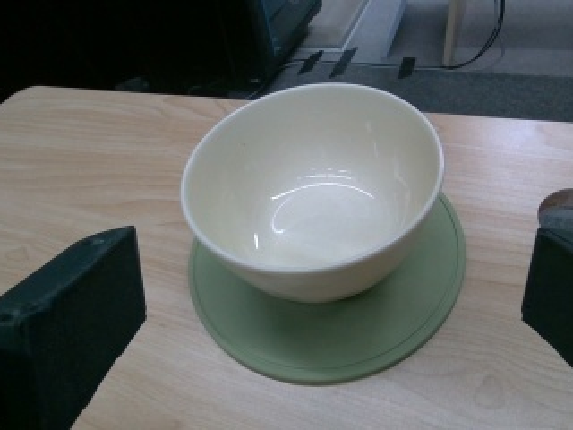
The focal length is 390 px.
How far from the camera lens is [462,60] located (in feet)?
4.513

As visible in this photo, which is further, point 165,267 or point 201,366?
point 165,267

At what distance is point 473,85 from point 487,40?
270mm

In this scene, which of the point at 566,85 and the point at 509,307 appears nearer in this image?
the point at 509,307

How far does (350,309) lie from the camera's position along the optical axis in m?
0.199

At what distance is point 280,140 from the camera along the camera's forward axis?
0.233 m

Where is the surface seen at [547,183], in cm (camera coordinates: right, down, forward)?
(15.6, -1.9, 22.6)

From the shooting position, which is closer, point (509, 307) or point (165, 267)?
point (509, 307)

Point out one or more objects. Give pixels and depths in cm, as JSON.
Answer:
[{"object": "cream bowl", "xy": [316, 189], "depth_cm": 24.8}, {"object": "round green coaster", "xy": [351, 330], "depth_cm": 19.1}]

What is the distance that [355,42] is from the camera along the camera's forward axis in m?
1.591

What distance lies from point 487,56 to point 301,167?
1.425m

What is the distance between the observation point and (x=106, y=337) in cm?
7.5

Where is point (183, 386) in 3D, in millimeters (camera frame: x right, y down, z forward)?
(-51, 86, 196)

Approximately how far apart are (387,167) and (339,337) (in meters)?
0.099

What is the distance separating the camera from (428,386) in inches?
6.78

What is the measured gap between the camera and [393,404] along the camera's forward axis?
0.561 ft

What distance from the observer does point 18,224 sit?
303 millimetres

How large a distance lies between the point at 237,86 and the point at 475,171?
128.7cm
